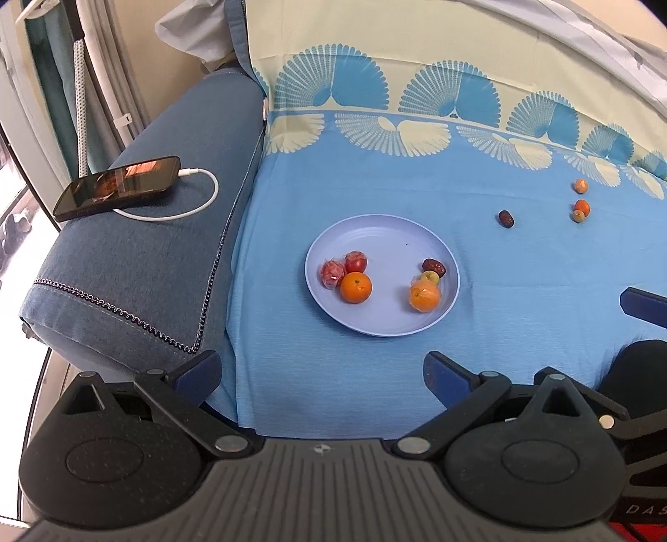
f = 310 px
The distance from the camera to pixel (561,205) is 51 centimeters.
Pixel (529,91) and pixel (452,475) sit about 91 centimeters from each other.
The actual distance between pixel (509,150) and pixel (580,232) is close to 28 centimeters.
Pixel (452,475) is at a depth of 5 centimeters.
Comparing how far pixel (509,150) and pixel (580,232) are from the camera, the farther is pixel (509,150).
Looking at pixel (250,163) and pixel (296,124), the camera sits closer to pixel (250,163).
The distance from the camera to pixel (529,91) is 58 centimeters.
